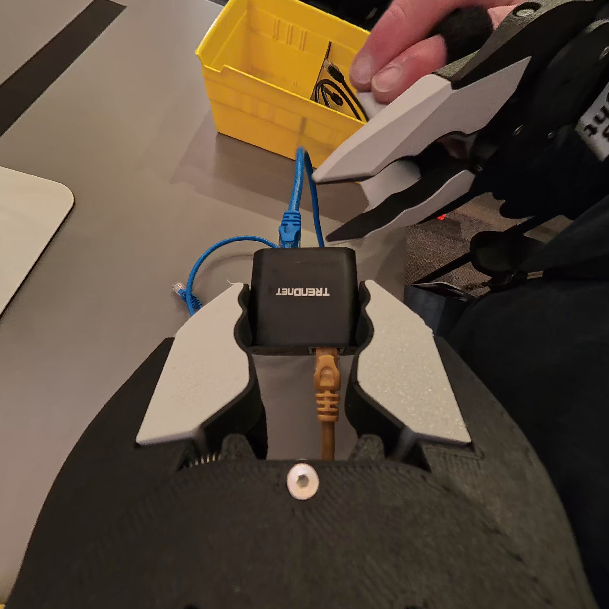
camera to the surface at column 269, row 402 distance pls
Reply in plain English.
It's about 0.290 metres away.
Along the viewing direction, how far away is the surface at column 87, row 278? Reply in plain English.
Approximately 0.292 metres.
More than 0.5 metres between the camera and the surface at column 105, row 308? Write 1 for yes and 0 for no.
0
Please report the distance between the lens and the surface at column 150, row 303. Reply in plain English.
0.299 metres or so.
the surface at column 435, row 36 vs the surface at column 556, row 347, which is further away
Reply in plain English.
It would be the surface at column 556, row 347.
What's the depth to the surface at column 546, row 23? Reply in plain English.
0.100 metres, roughly.
